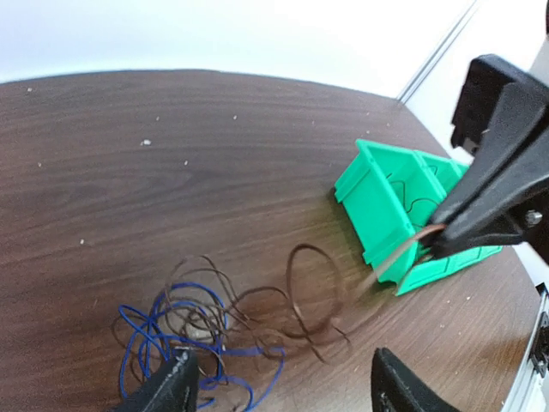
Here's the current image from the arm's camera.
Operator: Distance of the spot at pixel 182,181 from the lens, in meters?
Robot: ~0.292 meters
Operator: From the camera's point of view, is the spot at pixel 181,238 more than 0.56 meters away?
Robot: No
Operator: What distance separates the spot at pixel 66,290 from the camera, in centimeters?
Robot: ~18.2 centimeters
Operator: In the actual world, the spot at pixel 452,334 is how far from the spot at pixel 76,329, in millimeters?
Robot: ~425 millimeters
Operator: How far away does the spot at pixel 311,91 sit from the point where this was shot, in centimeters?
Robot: ~54.5 centimeters
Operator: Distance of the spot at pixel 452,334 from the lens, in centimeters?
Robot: ~32.3 centimeters
